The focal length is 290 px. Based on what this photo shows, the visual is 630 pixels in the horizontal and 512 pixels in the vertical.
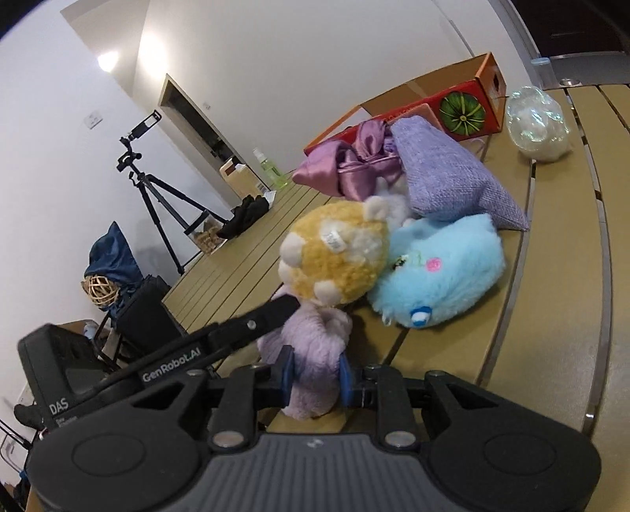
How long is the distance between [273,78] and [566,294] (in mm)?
2393

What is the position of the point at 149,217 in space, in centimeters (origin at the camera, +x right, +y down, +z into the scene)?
(-84.5, -33.9, 128.0)

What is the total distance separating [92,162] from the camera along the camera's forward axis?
3.465ft

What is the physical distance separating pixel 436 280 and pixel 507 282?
0.052 m

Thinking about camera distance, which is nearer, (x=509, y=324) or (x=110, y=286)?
(x=509, y=324)

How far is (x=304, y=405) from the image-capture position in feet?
0.446

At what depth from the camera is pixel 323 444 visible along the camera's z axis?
5.5 cm

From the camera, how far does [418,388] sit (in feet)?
0.282

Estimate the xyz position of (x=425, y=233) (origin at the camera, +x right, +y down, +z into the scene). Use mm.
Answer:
(64, -30, 161)

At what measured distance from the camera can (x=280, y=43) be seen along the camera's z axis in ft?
4.938

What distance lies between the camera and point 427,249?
144 mm

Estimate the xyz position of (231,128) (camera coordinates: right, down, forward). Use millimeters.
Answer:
(-896, -1655, 2700)

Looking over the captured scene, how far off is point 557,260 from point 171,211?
120.4 cm

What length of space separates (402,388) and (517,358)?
7.5cm

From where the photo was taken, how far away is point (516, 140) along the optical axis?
0.176 m

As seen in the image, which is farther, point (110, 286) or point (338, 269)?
point (110, 286)

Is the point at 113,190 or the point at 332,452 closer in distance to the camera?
the point at 332,452

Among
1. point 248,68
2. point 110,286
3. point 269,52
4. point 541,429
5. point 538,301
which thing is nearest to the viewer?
point 541,429

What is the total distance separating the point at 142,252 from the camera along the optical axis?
127.7 cm

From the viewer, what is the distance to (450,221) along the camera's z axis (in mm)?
168

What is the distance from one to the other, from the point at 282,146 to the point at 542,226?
270.7cm

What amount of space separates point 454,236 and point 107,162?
1597 mm

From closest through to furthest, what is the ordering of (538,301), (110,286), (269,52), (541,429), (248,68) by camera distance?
(541,429), (538,301), (110,286), (269,52), (248,68)
